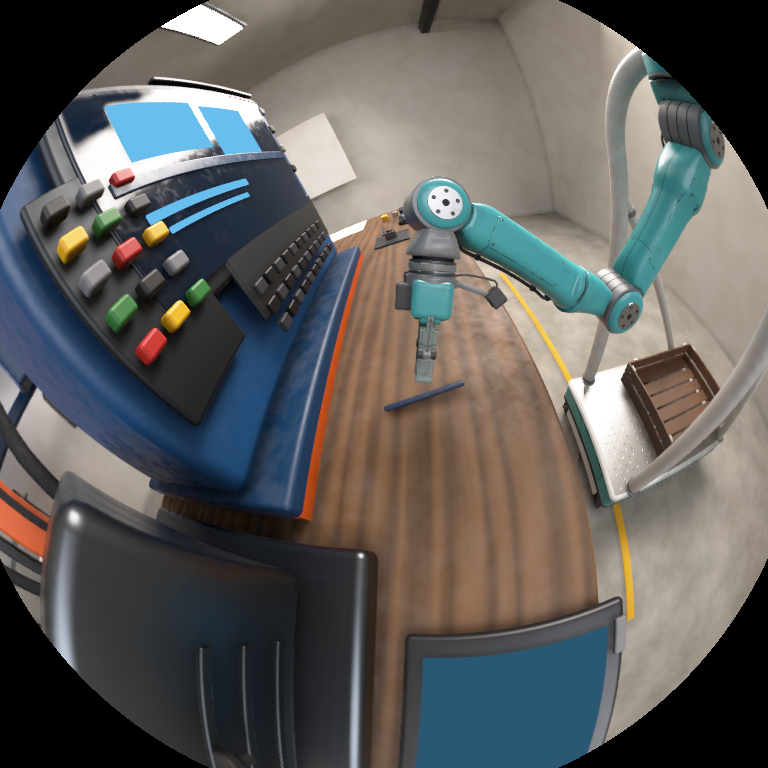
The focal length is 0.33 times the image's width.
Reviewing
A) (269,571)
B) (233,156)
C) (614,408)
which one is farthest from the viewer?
(614,408)

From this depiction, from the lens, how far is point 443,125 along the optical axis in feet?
6.470

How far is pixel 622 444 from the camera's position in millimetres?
662

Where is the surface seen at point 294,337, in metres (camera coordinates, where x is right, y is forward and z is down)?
(-0.208, 0.559, -0.108)

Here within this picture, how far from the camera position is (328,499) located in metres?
0.361

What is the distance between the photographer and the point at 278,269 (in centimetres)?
46.1

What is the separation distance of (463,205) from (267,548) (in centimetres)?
51.5

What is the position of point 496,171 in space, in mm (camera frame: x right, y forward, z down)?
(1546, 2384, -2919)

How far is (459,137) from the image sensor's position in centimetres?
208.2

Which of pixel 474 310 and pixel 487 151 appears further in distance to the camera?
pixel 487 151

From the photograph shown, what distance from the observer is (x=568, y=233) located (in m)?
2.136

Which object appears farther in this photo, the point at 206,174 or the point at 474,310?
the point at 474,310

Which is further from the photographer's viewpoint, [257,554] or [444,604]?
[257,554]

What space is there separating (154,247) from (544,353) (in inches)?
67.70

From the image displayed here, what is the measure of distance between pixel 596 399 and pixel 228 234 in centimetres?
132.0

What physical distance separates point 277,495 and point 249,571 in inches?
5.84

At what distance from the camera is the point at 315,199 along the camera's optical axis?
284.9 centimetres

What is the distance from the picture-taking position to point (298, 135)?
197.6 centimetres

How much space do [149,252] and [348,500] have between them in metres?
0.445

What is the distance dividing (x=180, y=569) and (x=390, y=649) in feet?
0.839

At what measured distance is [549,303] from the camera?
157.5 cm

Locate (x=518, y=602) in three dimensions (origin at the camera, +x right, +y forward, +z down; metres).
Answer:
(0.152, 0.182, 0.247)

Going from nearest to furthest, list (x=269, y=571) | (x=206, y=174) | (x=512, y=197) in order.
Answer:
(x=269, y=571) → (x=206, y=174) → (x=512, y=197)
